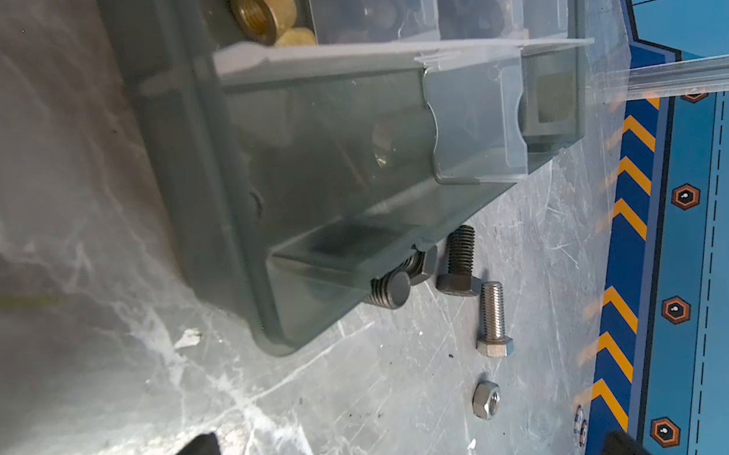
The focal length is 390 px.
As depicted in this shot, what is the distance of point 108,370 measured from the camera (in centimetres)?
12.2

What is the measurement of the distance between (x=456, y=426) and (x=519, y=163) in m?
0.186

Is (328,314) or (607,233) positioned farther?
(607,233)

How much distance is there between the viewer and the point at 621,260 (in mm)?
699

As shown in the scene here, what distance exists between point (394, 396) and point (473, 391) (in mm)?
103

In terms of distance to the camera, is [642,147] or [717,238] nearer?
[717,238]

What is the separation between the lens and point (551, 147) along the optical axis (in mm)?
260

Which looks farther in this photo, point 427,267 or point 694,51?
point 694,51

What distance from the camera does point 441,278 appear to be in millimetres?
241

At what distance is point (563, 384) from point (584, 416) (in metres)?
0.171

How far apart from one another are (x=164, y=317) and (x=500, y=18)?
0.577ft

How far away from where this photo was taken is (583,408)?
0.597m

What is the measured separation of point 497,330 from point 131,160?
246mm

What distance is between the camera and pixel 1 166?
0.103 meters

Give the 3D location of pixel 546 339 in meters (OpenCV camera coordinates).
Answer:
(0.204, 0.118, 0.419)

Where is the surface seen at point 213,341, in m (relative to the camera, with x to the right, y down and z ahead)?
(-0.051, 0.037, 0.143)

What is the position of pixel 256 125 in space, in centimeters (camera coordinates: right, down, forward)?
(-3.7, -3.4, 14.7)

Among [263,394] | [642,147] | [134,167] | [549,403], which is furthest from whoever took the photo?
[642,147]

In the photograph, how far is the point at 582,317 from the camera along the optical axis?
54.3cm

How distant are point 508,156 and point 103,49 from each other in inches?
6.40

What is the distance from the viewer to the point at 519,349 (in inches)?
14.13

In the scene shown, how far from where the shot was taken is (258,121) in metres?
0.147

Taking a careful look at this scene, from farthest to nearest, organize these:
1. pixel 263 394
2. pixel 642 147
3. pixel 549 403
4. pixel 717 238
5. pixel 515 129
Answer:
pixel 642 147 → pixel 717 238 → pixel 549 403 → pixel 515 129 → pixel 263 394
